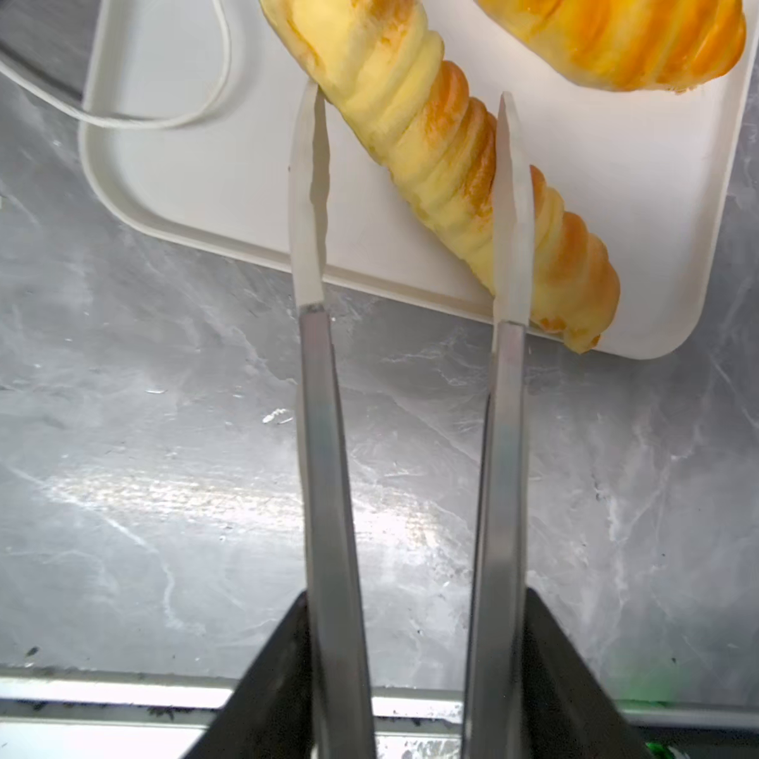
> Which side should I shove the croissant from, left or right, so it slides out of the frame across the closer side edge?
Left.
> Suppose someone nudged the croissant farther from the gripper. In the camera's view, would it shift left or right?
Right.
